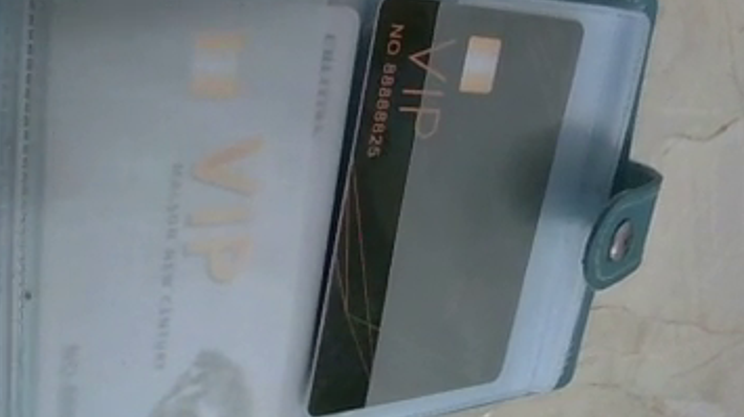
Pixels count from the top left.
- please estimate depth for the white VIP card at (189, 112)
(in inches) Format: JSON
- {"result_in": 5.2}
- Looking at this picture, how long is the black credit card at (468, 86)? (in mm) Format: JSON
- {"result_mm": 85}
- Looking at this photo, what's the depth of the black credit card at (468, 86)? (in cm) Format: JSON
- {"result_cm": 16.1}
